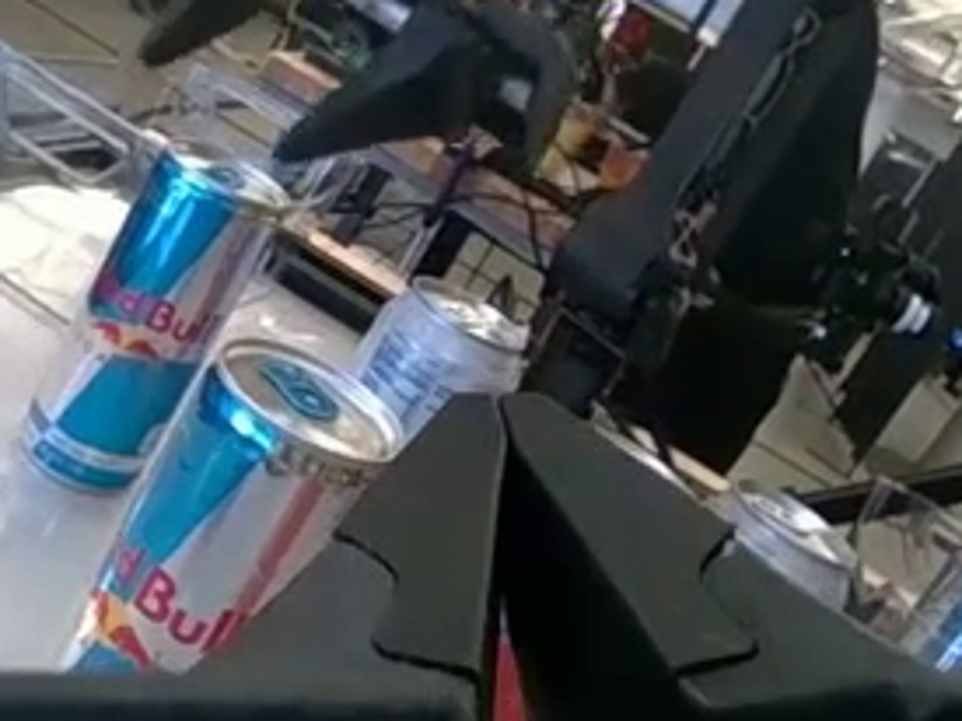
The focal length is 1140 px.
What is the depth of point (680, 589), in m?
0.067
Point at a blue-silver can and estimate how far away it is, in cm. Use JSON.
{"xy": [183, 257], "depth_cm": 42.7}
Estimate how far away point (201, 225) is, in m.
0.426
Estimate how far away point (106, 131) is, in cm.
55.4
